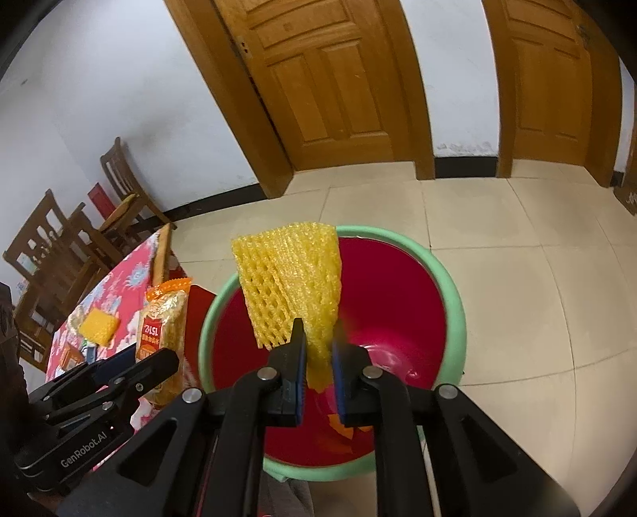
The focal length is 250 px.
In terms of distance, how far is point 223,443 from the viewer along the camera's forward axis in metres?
0.046

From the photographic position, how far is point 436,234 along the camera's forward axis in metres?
0.879

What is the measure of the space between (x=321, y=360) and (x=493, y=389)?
67.6 cm

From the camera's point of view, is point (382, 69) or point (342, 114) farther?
point (342, 114)

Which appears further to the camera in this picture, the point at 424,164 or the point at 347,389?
the point at 424,164

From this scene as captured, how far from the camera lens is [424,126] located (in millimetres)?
893

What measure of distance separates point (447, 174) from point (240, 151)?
1.128 m

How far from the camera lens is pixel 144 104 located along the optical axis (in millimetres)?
1010

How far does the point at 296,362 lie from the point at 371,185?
4.121 feet

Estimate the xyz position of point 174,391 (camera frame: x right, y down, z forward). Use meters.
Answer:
(-0.099, 0.089, 0.132)

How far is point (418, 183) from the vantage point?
1.108 meters

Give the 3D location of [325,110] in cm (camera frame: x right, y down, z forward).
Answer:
(5.2, -86.0, 118.2)

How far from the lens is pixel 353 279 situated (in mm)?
301

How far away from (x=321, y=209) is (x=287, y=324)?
1.133 m

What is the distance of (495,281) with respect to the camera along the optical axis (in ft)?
2.184

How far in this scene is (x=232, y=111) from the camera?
103.7 centimetres

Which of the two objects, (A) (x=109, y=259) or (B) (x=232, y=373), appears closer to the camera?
(B) (x=232, y=373)

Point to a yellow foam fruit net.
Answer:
(293, 278)
